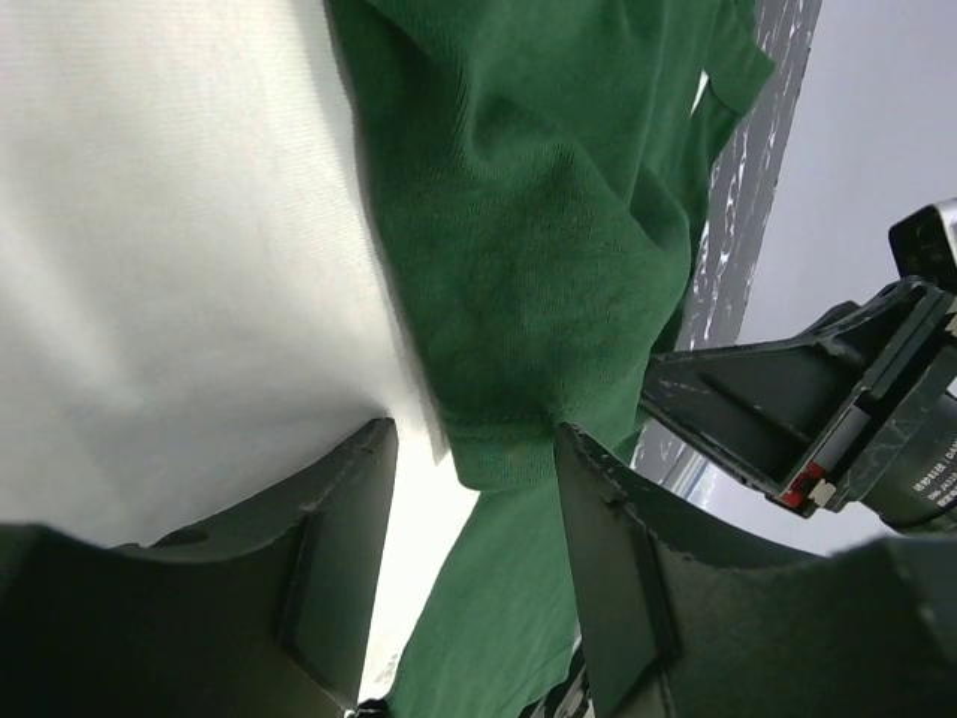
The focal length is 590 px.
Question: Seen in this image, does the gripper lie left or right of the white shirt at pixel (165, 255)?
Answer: right

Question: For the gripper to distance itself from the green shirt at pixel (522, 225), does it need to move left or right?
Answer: left

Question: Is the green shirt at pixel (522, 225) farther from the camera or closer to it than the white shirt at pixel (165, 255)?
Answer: farther

